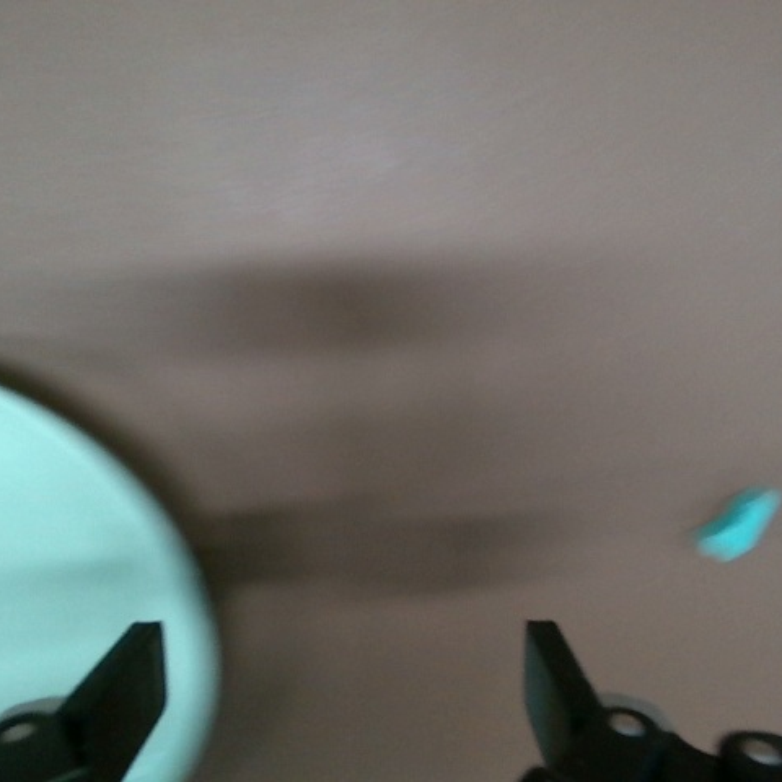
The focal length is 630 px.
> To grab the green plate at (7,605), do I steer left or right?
left
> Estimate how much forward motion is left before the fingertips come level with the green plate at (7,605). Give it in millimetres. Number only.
47
